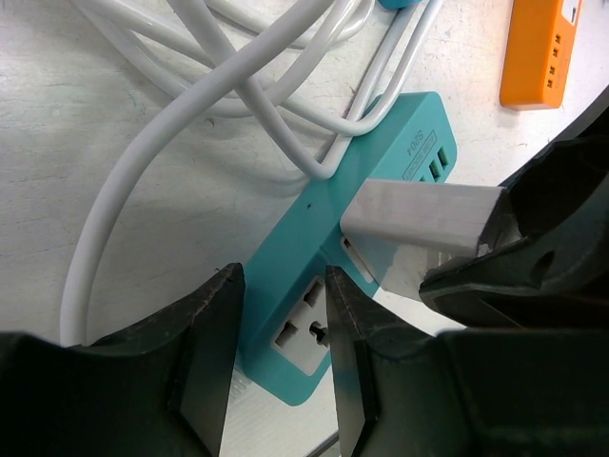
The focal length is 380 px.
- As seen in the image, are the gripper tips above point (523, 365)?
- yes
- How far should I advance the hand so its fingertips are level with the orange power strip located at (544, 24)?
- 20.6 cm
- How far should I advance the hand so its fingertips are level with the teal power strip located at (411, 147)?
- 6.0 cm
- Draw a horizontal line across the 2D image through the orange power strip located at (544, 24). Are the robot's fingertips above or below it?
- below
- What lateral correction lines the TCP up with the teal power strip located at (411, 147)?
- 5.8 cm right
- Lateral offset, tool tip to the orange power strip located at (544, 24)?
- 18.3 cm right
